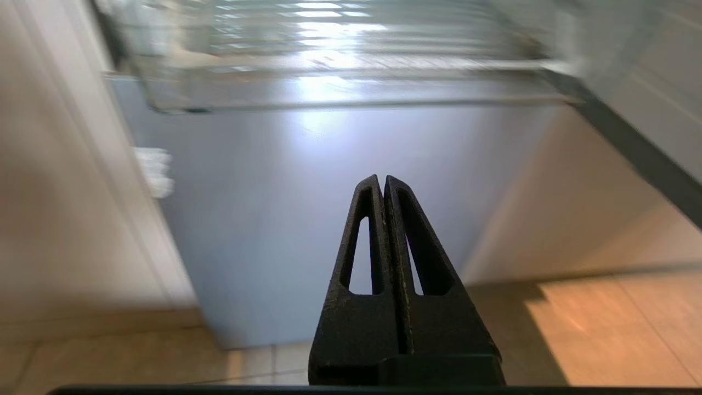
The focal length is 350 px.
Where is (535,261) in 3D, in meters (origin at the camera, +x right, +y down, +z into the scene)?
(0.544, 0.192, 1.045)

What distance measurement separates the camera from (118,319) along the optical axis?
91.3 cm

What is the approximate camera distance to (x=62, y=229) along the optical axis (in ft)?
2.181

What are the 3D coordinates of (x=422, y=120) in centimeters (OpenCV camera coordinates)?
(10.4, -10.9, 51.9)

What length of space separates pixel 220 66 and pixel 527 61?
1.321 ft

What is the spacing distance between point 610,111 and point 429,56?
21.1cm

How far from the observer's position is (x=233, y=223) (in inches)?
23.63

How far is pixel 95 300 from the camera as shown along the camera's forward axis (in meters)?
0.840

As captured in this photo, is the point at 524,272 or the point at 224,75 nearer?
the point at 224,75

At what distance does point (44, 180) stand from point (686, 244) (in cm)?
167.8

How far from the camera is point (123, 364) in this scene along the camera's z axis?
3.070 feet

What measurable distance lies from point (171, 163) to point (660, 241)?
135.1 cm

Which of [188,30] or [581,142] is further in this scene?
[581,142]

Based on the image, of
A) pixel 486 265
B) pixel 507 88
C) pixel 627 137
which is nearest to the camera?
pixel 627 137

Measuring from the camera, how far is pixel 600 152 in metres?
0.742

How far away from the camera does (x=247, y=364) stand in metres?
0.954

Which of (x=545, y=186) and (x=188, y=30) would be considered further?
(x=545, y=186)

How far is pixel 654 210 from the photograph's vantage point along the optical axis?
95.4cm

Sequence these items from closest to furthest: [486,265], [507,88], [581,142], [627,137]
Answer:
[627,137]
[507,88]
[581,142]
[486,265]

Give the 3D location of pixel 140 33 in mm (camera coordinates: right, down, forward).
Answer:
(-256, -198, 435)

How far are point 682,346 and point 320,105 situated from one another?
136.5 cm

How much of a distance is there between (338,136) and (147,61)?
256 millimetres

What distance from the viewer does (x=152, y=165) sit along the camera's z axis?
493mm
